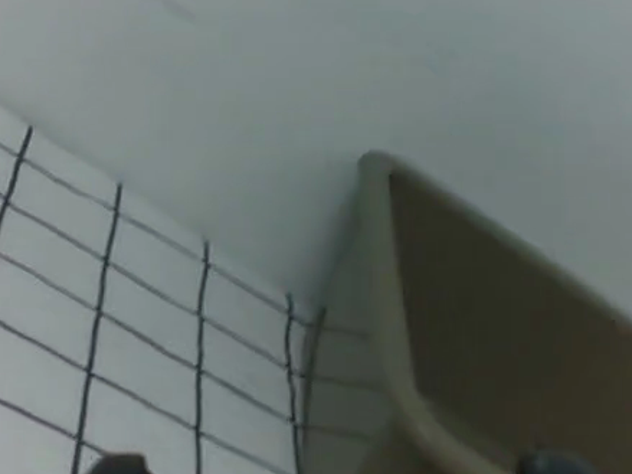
Find the depth of pixel [389, 383]. I need it in centimeters. Roughly is fine.
42 centimetres

quick q: pixel [210, 175] farther from cam than pixel [0, 235]?
Yes

Which is nearest the camera out of pixel [408, 402] and pixel [208, 66]?
Pixel [408, 402]

What's the camera's distance to pixel [493, 260]? I need it in centimeters. Roughly is fine.
58 centimetres

Find the real distance, not the image one, between pixel [208, 66] and pixel [0, 235]. I need it in centimeters. Roughly is fine.
12 centimetres

camera to pixel [164, 97] distance pls
I need it in centimeters. Roughly is fine.
58 centimetres

